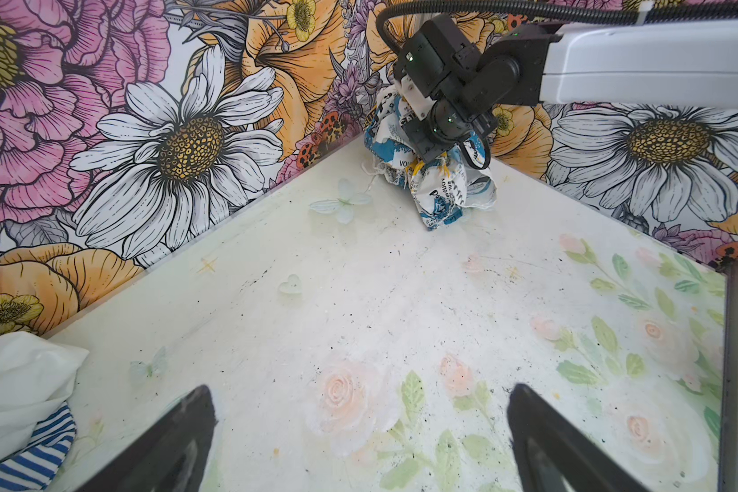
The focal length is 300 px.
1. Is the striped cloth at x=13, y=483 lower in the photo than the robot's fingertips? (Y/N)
Y.
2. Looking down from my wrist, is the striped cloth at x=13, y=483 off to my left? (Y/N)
Y
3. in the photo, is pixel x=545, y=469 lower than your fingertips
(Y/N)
Y.
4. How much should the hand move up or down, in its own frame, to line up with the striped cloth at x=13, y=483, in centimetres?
Shift 23 cm down.
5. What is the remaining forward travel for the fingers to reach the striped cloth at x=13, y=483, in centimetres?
10 cm ahead.
